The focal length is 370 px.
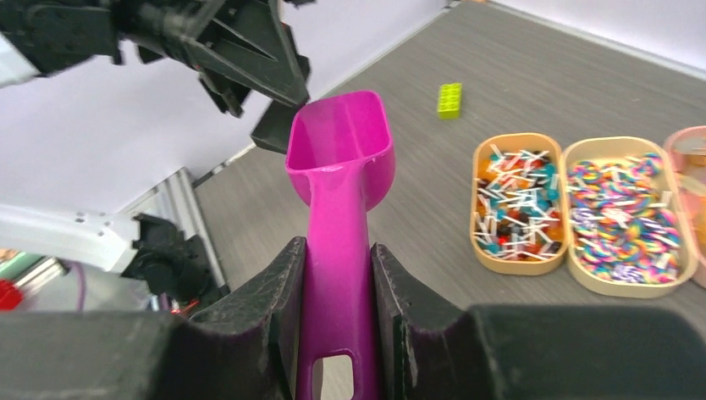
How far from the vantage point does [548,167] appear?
47.8 cm

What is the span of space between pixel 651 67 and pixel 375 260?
62.8 cm

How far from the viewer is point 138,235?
1.538 feet

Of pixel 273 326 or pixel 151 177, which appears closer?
pixel 273 326

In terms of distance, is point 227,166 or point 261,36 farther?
point 227,166

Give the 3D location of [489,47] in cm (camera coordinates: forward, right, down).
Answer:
(67.7, 25.1, -27.9)

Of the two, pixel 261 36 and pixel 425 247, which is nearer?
pixel 261 36

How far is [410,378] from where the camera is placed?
6.2 centimetres

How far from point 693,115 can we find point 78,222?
2.536 feet

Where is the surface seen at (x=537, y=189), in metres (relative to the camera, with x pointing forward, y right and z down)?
(0.463, 0.232, -0.013)

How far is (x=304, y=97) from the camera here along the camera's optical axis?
0.236m

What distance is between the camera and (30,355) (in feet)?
0.101

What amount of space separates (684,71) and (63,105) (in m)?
0.959

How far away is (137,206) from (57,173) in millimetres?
150

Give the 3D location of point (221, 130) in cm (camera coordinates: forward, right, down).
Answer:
(78.2, -28.2, -15.0)

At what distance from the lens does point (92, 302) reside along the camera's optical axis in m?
0.654

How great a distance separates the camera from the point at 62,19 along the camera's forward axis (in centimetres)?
26.4

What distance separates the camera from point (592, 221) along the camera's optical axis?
411mm

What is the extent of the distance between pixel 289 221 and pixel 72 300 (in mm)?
463

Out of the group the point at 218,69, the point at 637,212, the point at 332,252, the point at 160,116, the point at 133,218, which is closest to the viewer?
the point at 332,252

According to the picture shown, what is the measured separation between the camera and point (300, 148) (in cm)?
19.8

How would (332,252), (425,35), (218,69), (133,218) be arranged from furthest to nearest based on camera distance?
(425,35)
(133,218)
(218,69)
(332,252)

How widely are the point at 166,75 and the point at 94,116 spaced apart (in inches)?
5.77
